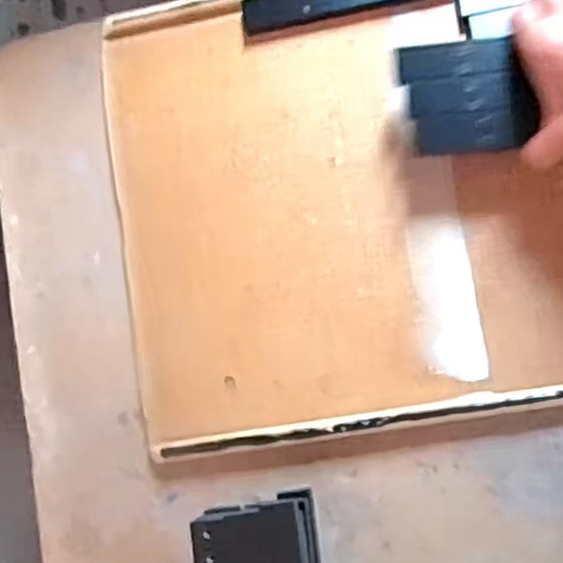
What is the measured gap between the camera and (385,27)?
61.3 centimetres

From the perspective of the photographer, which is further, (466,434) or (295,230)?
(295,230)

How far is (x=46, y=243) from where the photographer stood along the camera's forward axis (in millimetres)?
691

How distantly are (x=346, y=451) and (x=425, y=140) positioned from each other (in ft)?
0.872

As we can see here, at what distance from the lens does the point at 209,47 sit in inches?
25.39

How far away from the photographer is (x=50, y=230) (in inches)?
27.23

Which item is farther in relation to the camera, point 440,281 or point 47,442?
point 47,442

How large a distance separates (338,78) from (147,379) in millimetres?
319

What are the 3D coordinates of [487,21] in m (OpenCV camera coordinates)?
(0.178, -0.222, 0.580)

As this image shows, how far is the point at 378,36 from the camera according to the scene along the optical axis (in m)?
0.615

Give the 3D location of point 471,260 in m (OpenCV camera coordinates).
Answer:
(0.164, -0.018, 0.572)

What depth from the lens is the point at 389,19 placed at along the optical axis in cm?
61.4

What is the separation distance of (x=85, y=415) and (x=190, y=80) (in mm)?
321

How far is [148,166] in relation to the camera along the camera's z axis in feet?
2.150

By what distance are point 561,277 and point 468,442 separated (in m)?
0.159

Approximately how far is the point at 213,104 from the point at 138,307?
0.197 meters

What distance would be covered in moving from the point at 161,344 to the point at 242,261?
0.345 ft

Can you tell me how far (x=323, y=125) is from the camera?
0.617 meters

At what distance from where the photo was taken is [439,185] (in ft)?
1.911

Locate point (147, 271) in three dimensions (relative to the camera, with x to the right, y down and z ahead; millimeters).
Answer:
(-118, -8, 646)
